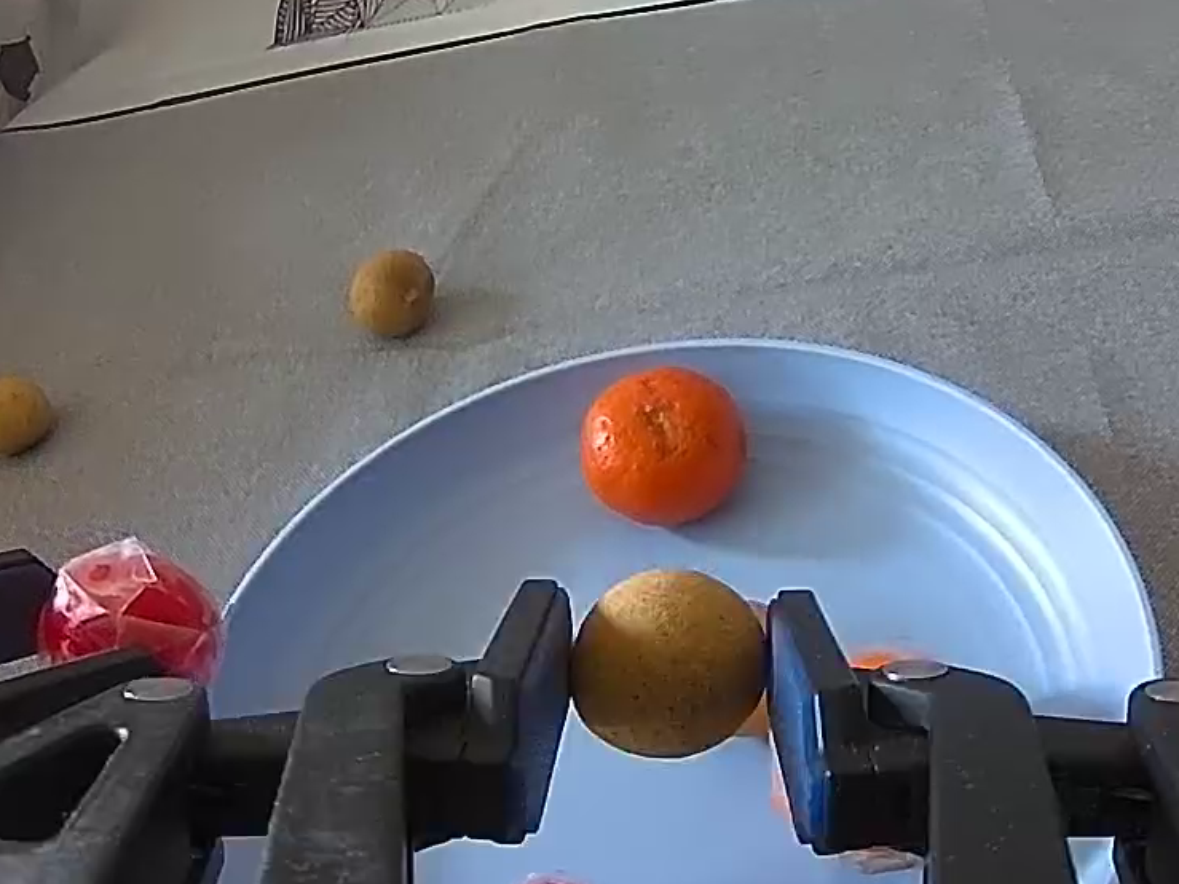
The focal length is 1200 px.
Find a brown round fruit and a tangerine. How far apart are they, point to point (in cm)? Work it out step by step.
Brown round fruit: at (667, 650), depth: about 12.9 cm
Tangerine: at (659, 434), depth: about 27.3 cm
Gap in the image plane: about 1.2 cm
Depth gap = 27.3 - 12.9 = 14.4 cm
Total distance = sqrt(gap in the image plane^2 + depth gap^2) = sqrt(1.2^2 + 14.4^2) = 14.4 cm
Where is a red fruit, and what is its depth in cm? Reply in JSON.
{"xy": [118, 592], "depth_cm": 17.2}
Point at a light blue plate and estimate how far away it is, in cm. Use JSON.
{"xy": [942, 535], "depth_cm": 26.1}
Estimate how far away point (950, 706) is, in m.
0.09
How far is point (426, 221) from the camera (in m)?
0.43
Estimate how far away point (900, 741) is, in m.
0.10
